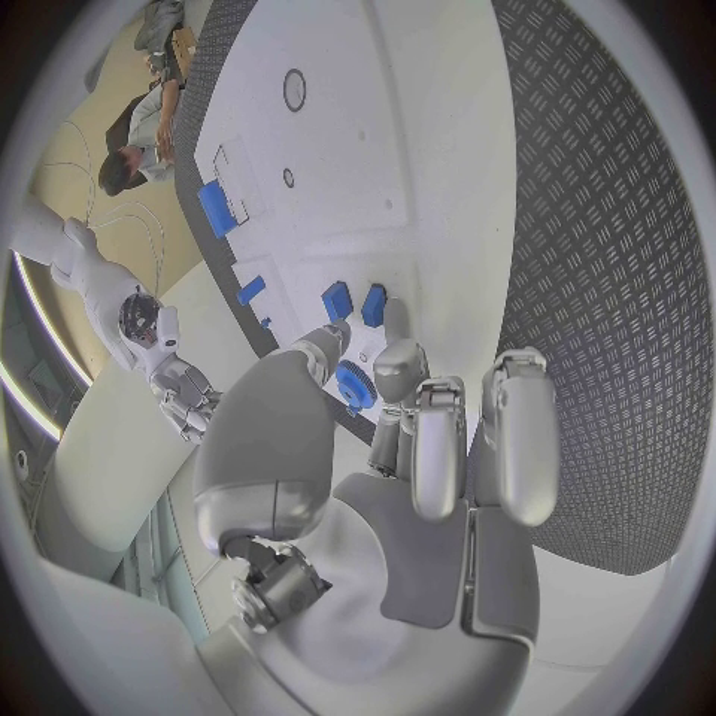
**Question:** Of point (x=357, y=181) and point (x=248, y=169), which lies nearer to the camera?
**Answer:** point (x=357, y=181)

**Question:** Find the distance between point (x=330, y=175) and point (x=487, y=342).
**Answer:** 0.125 metres

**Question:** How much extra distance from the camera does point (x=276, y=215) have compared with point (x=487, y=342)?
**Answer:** 0.050 metres

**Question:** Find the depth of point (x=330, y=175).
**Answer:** 0.102 metres

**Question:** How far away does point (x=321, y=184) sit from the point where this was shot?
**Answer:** 0.110 metres

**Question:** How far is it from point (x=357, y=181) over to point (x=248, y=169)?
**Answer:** 0.127 metres

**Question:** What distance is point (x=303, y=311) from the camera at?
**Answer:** 0.227 metres

